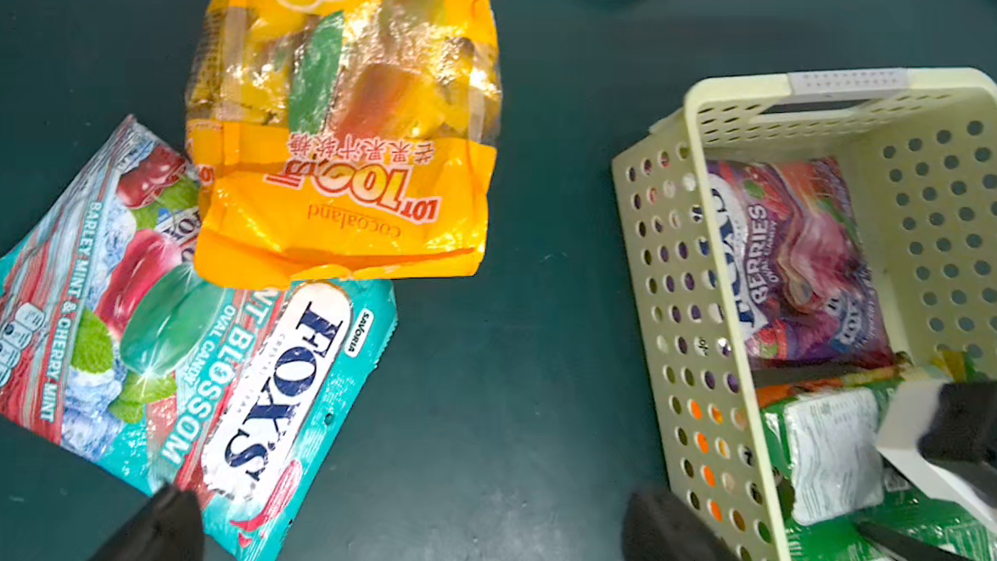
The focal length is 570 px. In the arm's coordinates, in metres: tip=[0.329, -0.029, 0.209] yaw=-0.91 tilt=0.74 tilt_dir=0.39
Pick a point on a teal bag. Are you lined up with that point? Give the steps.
Teal bag: pixel (174, 323)
Spot straight below the gripper: (324, 408)
Error right in the picture: about -0.067 m
Error up in the picture: about 0.036 m
Picture right, in the arm's axes = (cos(yaw), sin(yaw)) = (cos(-0.91), sin(-0.91)) = (0.614, -0.790)
Picture up, in the arm's axes = (-sin(yaw), cos(yaw)) = (0.790, 0.614)
Move = error right * picture right + error up * picture up = -0.067 * (0.614, -0.790) + 0.036 * (0.790, 0.614) = (-0.013, 0.075) m
New position = tip + move = (0.329, -0.029) + (-0.013, 0.075) = (0.316, 0.046) m
Length of the move = sqrt((-0.013)^2 + 0.075^2) = 0.076 m
Lined up (within 0.02 m)? 0.076 >= 0.02, so no
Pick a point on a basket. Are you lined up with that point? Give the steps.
Basket: pixel (958, 199)
Spot straight below the gripper: (324, 408)
Error right in the picture: about 0.358 m
Error up in the picture: about 0.102 m
Picture right, in the arm's axes = (cos(yaw), sin(yaw)) = (cos(-0.91), sin(-0.91)) = (0.614, -0.790)
Picture up, in the arm's axes = (-sin(yaw), cos(yaw)) = (0.790, 0.614)
Move = error right * picture right + error up * picture up = 0.358 * (0.614, -0.790) + 0.102 * (0.790, 0.614) = (0.300, -0.220) m
New position = tip + move = (0.329, -0.029) + (0.300, -0.220) = (0.629, -0.249) m
Length of the move = sqrt(0.300^2 + (-0.220)^2) = 0.372 m
Lined up (within 0.02 m)? 0.372 >= 0.02, so no
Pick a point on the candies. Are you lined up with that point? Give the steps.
Candies: pixel (346, 102)
Spot straight below the gripper: (324, 408)
Error right in the picture: about 0.004 m
Error up in the picture: about 0.130 m
Picture right, in the arm's axes = (cos(yaw), sin(yaw)) = (cos(-0.91), sin(-0.91)) = (0.614, -0.790)
Picture up, in the arm's axes = (-sin(yaw), cos(yaw)) = (0.790, 0.614)
Move = error right * picture right + error up * picture up = 0.004 * (0.614, -0.790) + 0.130 * (0.790, 0.614) = (0.105, 0.077) m
New position = tip + move = (0.329, -0.029) + (0.105, 0.077) = (0.434, 0.048) m
Length of the move = sqrt(0.105^2 + 0.077^2) = 0.130 m
Lined up (within 0.02 m)? 0.130 >= 0.02, so no
